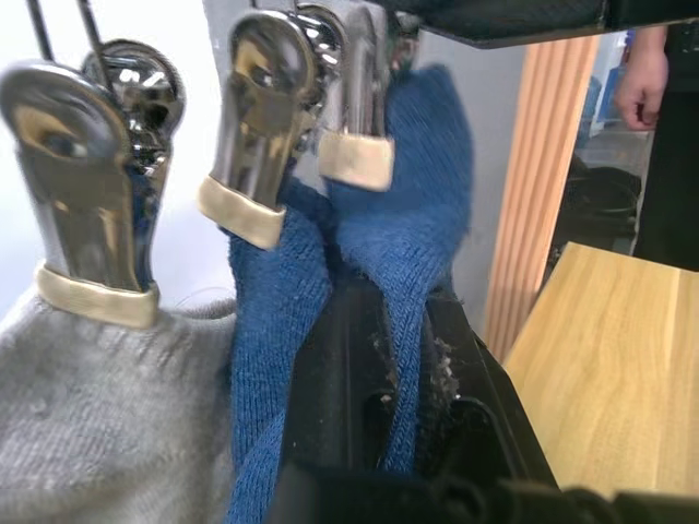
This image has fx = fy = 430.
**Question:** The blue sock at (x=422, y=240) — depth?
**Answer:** The camera is 0.084 metres from the blue sock at (x=422, y=240).

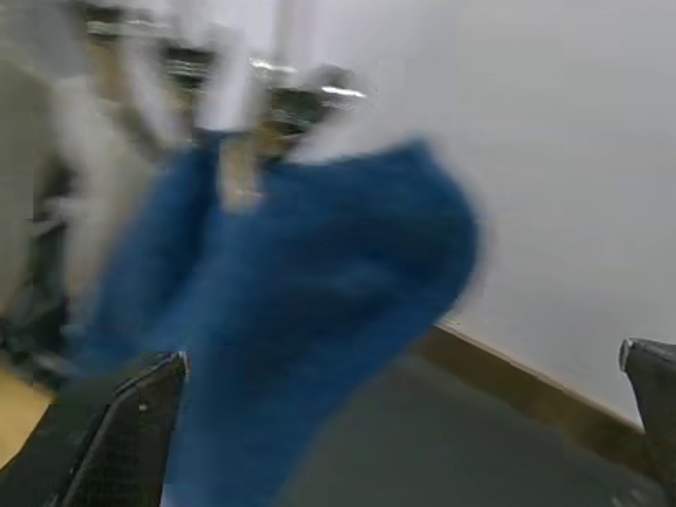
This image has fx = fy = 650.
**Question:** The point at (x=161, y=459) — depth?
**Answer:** The camera is 0.093 metres from the point at (x=161, y=459).

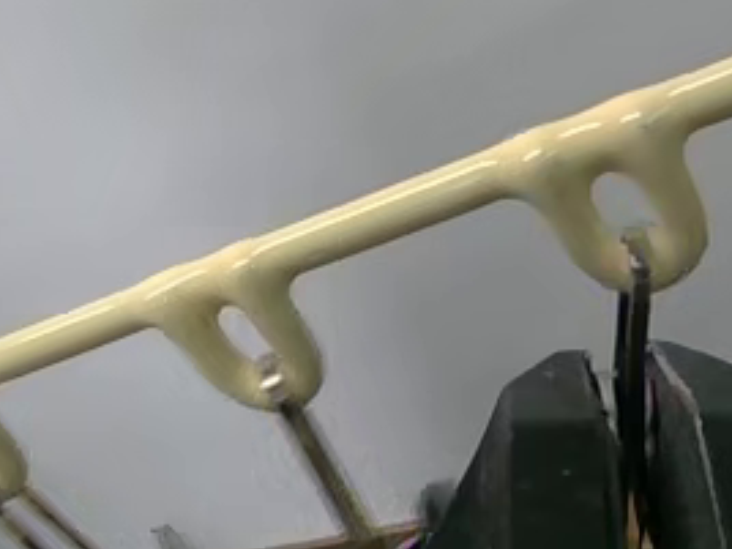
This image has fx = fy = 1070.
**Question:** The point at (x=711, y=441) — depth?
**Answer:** The camera is 0.076 metres from the point at (x=711, y=441).

